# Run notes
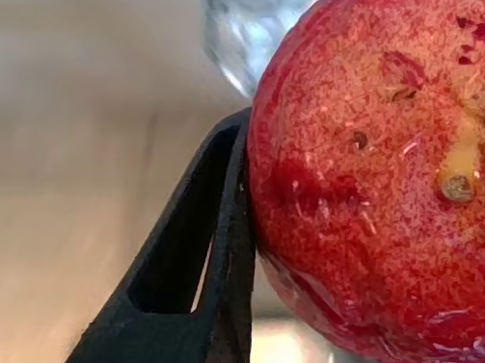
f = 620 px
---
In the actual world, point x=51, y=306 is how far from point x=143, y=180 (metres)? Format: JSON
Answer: {"result_m": 0.30}
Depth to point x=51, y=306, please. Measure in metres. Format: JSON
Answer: {"result_m": 1.38}
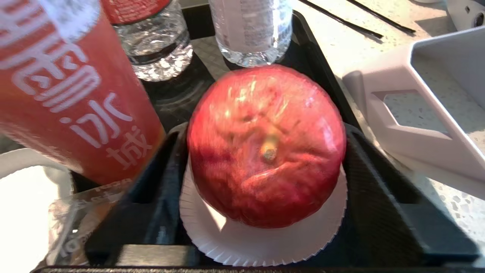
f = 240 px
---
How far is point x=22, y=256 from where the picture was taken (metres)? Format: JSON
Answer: {"result_m": 0.18}
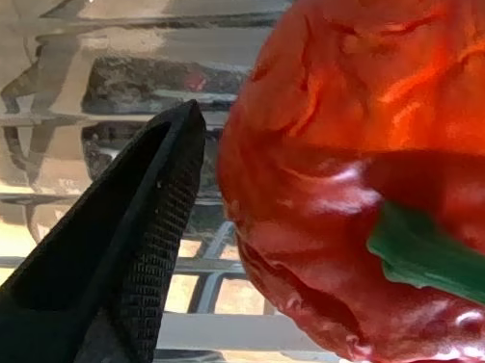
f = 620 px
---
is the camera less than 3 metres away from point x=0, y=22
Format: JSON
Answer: {"result": true}
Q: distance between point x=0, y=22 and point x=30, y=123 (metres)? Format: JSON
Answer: {"result_m": 0.18}
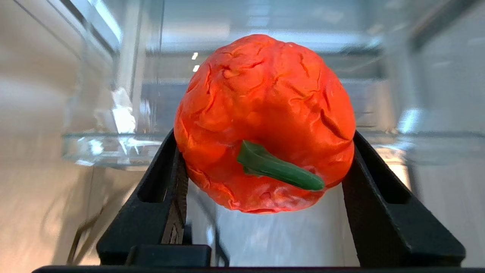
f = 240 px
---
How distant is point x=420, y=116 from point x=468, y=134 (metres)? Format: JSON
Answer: {"result_m": 0.07}
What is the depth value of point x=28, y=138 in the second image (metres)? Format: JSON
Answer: {"result_m": 0.11}
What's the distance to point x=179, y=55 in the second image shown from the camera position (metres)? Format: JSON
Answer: {"result_m": 0.24}
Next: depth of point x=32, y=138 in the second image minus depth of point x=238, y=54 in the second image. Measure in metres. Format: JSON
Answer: {"result_m": -0.12}
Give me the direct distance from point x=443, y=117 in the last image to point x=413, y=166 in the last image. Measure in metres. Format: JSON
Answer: {"result_m": 0.10}
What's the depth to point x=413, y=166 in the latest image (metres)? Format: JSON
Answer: {"result_m": 0.39}
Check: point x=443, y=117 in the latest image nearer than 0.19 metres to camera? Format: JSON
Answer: {"result": false}
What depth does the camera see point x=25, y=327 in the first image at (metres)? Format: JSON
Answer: {"result_m": 1.39}
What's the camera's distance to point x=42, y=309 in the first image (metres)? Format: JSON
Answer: {"result_m": 1.39}
